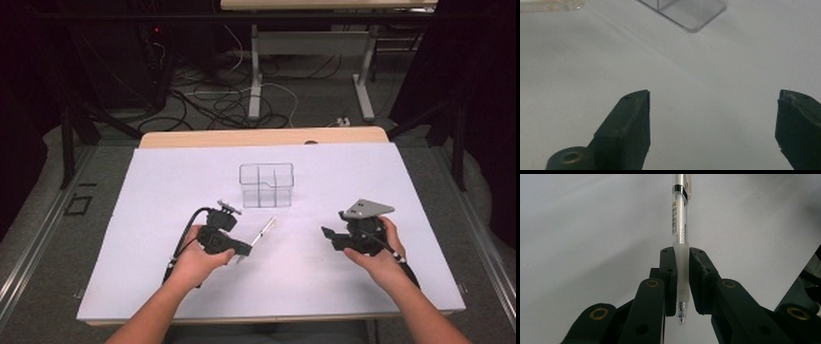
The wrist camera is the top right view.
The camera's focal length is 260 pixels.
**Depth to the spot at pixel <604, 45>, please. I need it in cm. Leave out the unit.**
22.1

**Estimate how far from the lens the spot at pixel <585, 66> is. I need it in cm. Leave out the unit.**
20.7

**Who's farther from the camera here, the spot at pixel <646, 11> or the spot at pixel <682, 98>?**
spot at pixel <646, 11>

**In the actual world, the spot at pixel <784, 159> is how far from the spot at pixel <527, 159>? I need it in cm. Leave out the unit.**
16.1

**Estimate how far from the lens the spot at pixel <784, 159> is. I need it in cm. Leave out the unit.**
16.2

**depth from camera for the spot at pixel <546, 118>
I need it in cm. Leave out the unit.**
17.8

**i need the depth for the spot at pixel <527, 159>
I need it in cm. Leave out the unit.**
16.0

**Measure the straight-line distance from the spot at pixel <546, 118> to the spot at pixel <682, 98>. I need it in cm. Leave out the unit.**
9.4

